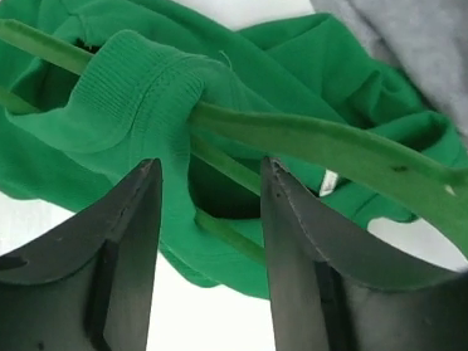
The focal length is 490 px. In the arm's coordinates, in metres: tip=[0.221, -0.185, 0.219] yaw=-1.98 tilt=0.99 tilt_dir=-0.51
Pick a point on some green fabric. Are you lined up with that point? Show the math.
Green fabric: at (165, 57)
Where the gripper would land if lowered vertically: (168, 166)
Gap right in the picture: about -0.013 m
Gap up in the picture: about 0.039 m
Picture right, in the arm's axes = (cos(yaw), sin(yaw)) = (cos(-1.98), sin(-1.98)) = (-0.398, -0.917)
Picture up, in the arm's axes = (-sin(yaw), cos(yaw)) = (0.917, -0.398)
Move = gap right * picture right + gap up * picture up = -0.013 * (-0.398, -0.917) + 0.039 * (0.917, -0.398) = (0.041, -0.004) m
New position = tip + move = (0.221, -0.185) + (0.041, -0.004) = (0.262, -0.189) m
Length of the move = sqrt(0.041^2 + (-0.004)^2) = 0.041 m
Lined up (within 0.02 m)? 0.041 >= 0.02, so no
